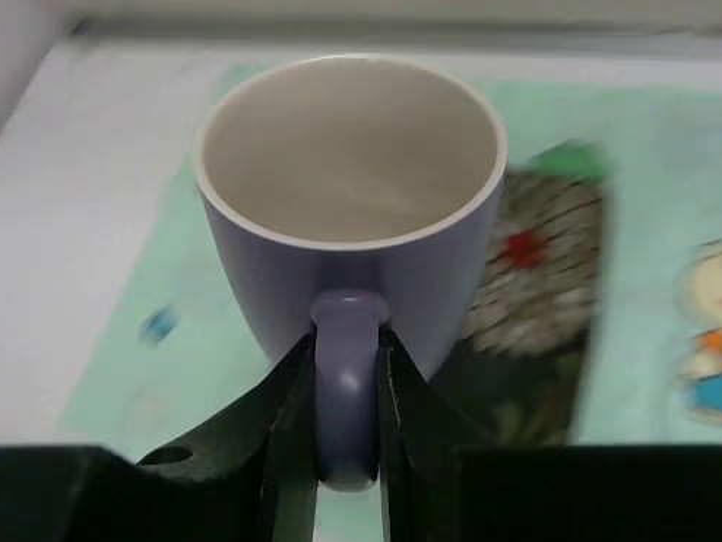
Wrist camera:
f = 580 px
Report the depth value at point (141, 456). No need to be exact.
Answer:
16 inches
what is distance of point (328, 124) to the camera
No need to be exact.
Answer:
8 inches
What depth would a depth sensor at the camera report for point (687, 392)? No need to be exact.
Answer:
13 inches
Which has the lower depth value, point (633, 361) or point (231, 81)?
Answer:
Point (633, 361)
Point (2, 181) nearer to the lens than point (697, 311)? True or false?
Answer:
False
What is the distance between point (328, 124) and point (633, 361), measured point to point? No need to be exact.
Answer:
10 inches
